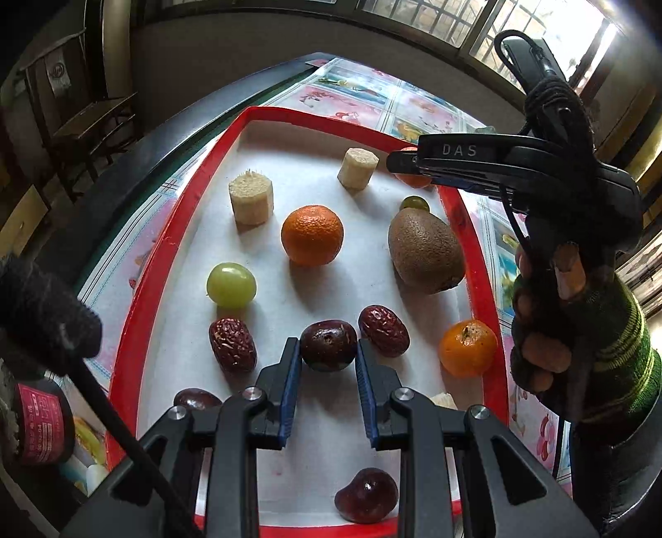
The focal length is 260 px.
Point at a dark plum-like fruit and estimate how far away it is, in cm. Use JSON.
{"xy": [328, 346], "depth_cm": 11.0}
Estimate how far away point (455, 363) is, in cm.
12.8
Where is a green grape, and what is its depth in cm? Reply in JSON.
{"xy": [231, 284], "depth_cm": 11.8}
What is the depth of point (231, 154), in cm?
18.9
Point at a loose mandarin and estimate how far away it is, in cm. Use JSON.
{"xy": [311, 234], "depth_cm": 13.3}
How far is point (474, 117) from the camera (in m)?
0.931
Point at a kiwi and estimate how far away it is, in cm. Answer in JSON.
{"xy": [425, 251], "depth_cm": 14.1}
